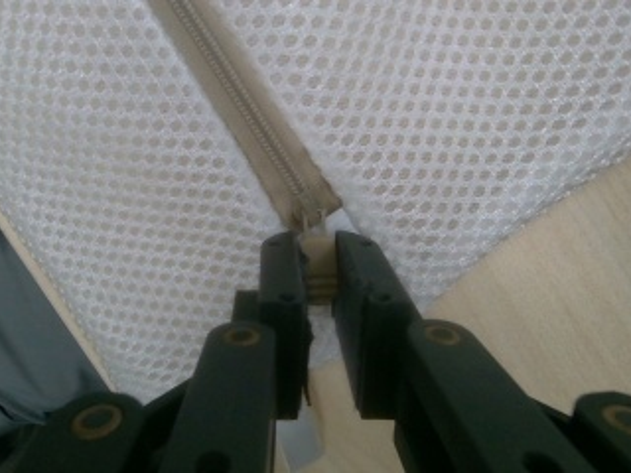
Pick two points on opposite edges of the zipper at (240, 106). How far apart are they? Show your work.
Real size ≈ 1.5 cm
Edge pixels: (222, 119), (266, 90)
Size in the image = sqrt((266 - 222)^2 + (119 - 90)^2) = 53 px
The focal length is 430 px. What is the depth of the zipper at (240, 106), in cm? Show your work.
Depth = focal length * real size / size in the image = 430 * 1.5 / 53 = 12.2 cm
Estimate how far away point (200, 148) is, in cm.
11.9
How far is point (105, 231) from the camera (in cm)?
12.9
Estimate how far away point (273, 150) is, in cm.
12.1
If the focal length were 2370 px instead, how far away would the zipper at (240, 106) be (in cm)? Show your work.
Depth = focal length * real size / size in the image = 2370 * 1.5 / 53 = 67.1 cm
